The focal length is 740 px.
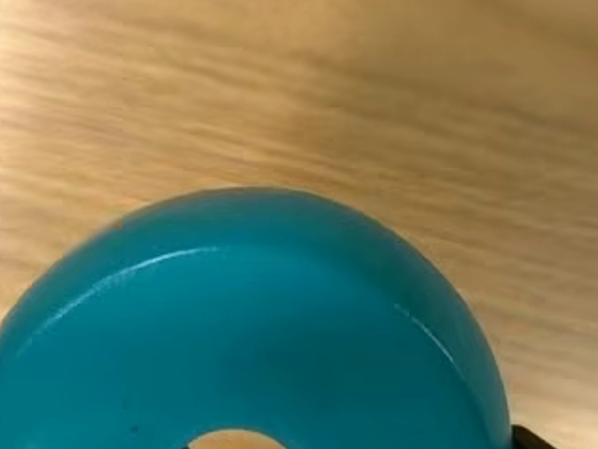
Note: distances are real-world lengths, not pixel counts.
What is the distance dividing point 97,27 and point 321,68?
4.6 centimetres

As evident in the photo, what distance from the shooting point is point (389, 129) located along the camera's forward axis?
6.12 inches

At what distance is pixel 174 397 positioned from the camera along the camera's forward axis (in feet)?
0.246

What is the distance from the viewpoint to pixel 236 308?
7.3 cm

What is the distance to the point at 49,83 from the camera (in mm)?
148

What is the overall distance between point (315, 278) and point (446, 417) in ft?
0.065

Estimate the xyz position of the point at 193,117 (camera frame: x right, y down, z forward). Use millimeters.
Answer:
(-22, -22, 152)

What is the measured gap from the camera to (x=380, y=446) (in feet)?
0.252

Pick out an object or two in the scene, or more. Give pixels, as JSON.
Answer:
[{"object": "light blue ring", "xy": [246, 295]}]

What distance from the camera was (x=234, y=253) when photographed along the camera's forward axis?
7.2cm

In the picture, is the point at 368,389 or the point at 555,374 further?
the point at 555,374

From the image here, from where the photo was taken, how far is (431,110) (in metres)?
0.154

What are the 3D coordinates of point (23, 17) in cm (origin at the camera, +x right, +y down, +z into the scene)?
(-5.5, -4.2, 14.2)

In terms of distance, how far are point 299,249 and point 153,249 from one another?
0.048ft

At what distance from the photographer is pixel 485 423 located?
7.8 cm

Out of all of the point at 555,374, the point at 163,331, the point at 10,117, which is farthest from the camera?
the point at 555,374

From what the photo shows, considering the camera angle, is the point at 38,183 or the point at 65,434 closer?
the point at 65,434
